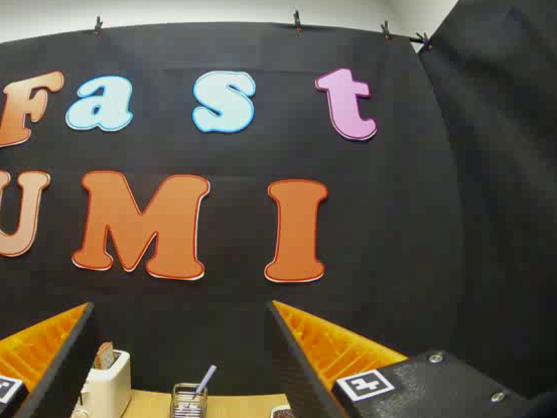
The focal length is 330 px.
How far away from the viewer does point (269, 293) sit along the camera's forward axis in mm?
778

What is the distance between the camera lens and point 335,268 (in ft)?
2.677

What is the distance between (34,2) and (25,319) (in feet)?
7.245

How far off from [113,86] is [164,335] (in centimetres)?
87.2

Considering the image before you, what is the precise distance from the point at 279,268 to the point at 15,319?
0.754 metres

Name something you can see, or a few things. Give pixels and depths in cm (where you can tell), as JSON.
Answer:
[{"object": "small wire holder", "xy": [188, 406]}, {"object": "white toaster", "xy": [105, 390], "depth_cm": 45.5}]

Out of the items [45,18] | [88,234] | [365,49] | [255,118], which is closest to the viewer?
[88,234]

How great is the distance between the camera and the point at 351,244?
83.6 centimetres

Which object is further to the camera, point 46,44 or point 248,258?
point 46,44

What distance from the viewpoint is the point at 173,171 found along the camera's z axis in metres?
0.819

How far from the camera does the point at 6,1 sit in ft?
4.112

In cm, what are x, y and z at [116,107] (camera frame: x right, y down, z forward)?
(-47.9, -35.2, 86.3)

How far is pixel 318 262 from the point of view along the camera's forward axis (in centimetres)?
81.4

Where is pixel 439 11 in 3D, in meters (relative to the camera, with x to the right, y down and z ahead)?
(1.123, -1.274, 1.501)

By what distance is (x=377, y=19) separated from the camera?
1.778m

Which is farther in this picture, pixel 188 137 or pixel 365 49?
pixel 365 49

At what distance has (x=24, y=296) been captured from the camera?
0.686 metres

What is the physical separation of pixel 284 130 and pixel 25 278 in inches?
34.44
